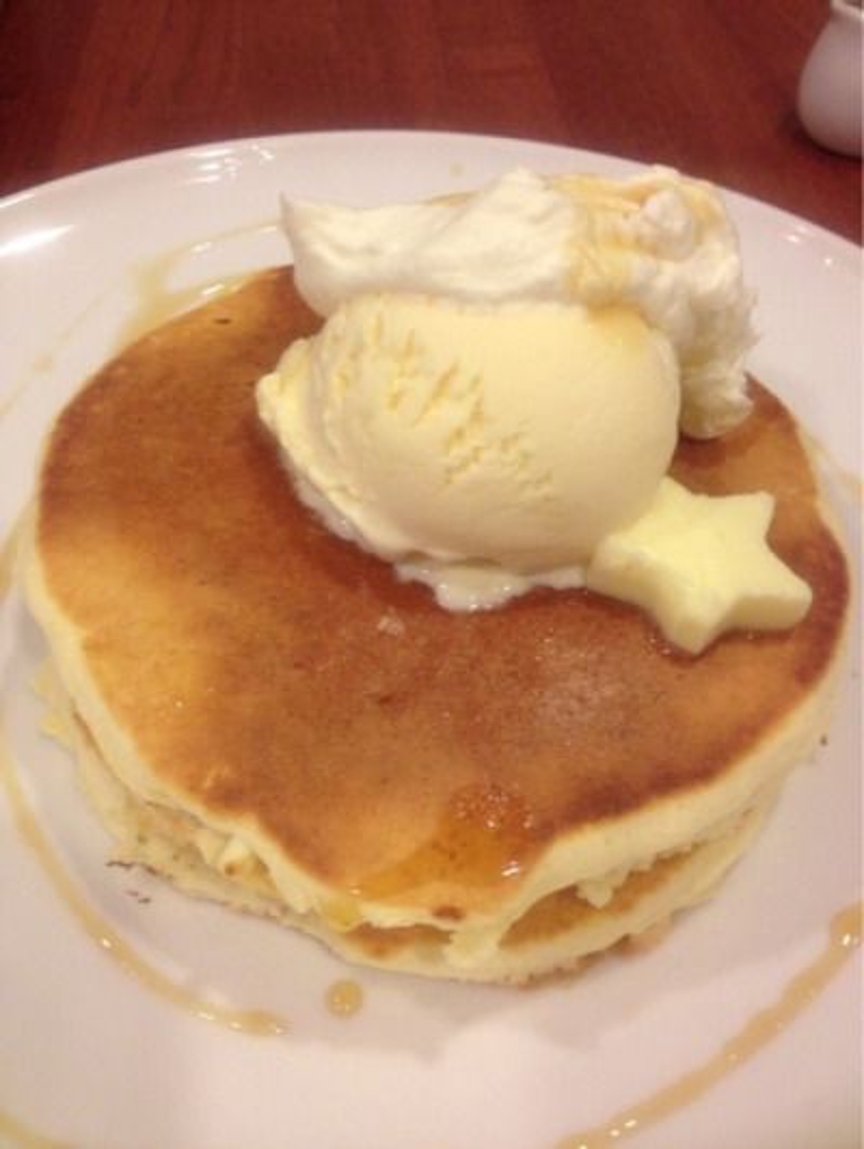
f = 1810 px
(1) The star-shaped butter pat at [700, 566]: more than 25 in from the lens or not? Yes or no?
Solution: No
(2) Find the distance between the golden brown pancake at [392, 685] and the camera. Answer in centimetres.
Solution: 27.7 cm
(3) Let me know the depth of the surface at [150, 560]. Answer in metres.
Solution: 0.289 m
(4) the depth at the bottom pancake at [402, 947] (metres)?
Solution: 0.276 m
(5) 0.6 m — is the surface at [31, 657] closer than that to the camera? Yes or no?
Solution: Yes
